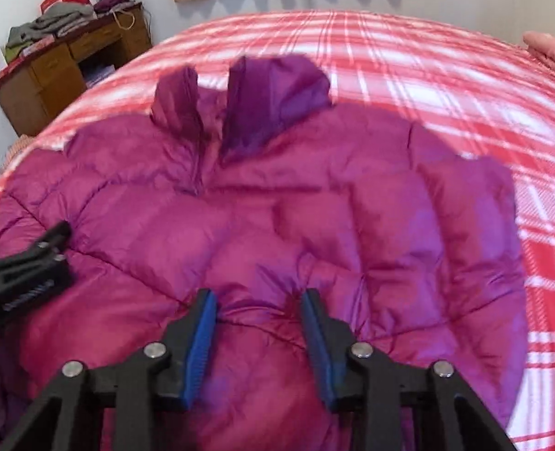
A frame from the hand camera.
[request] distance from camera to the surface at (48, 108)? No need to be exact. Write numbers in words.
[reply] one hundred twelve centimetres
[request] What's the camera depth reading for the wooden desk seen at (69, 64)? No need to be exact. Write numbers in words.
[reply] one hundred sixteen centimetres
[request] What's the range from the camera to the red-and-white plaid cover seen at (469, 64)? No need to be exact. Write numbers in words.
[reply] thirty-seven centimetres
[request] How far would I have to move to get from the wooden desk seen at (69, 64) to the surface at (48, 108) in a straight line? No need to be exact. Write numbers in words.
[reply] thirty-one centimetres
[request] Along the optical axis, what's the offset from the surface at (31, 204) to the surface at (329, 46)? No need to be exact. Write numbers in words.
[reply] twenty-five centimetres
[request] The surface at (99, 31): how much farther than the surface at (238, 345)? No need to be exact. Write numbers in words.
[reply] one hundred twenty-one centimetres
[request] which of the surface at (130, 19) and the surface at (492, 235) does the camera see from farther away
[reply] the surface at (130, 19)
